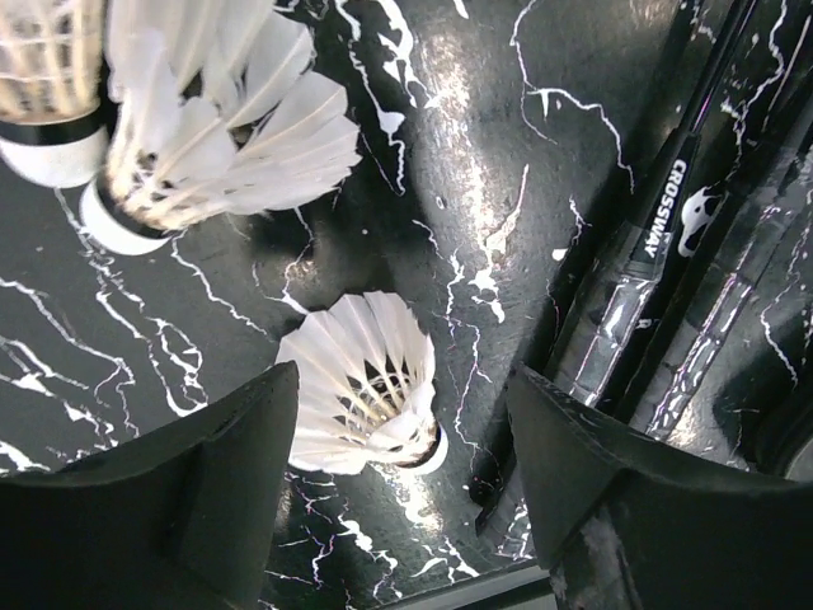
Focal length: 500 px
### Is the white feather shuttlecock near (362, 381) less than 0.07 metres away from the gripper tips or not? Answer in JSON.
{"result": true}

